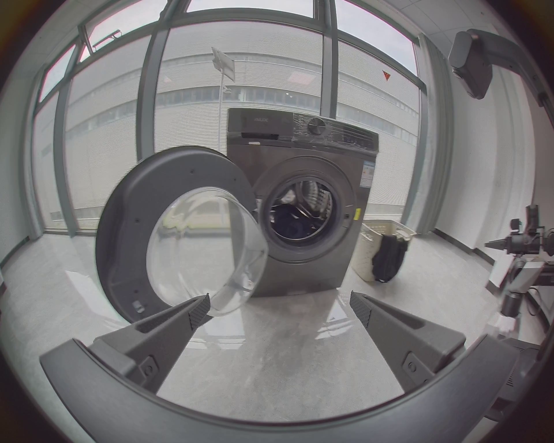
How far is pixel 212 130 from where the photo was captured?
1006 mm

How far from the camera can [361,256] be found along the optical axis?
0.882 m

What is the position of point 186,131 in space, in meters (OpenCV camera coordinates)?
(-0.716, -0.711, 0.969)

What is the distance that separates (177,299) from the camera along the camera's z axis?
0.856 feet

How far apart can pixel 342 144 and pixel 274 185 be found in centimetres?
28.8

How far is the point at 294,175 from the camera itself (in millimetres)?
512

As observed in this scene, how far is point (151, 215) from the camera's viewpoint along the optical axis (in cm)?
19.2

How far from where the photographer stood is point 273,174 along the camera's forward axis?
49.7 centimetres

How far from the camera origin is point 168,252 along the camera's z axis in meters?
0.233

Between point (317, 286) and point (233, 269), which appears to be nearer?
point (233, 269)

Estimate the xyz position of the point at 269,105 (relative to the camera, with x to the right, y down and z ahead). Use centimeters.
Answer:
(-6.0, -90.8, 98.6)

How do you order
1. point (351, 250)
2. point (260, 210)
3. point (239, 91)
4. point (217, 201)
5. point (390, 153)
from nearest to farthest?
point (217, 201)
point (260, 210)
point (351, 250)
point (239, 91)
point (390, 153)

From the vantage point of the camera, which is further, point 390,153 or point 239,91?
point 390,153

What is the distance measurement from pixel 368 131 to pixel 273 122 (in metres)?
0.376

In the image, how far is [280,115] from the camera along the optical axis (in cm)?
41.9

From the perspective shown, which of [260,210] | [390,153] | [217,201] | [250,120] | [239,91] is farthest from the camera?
[390,153]

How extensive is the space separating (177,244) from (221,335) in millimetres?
524

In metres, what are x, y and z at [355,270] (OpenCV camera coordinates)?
(0.548, 0.345, 0.951)

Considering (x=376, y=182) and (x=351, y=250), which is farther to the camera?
(x=376, y=182)

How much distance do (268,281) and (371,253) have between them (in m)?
0.622

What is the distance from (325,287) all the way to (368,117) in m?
1.581

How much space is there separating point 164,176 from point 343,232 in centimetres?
66.0

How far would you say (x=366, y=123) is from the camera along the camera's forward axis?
46.25 inches
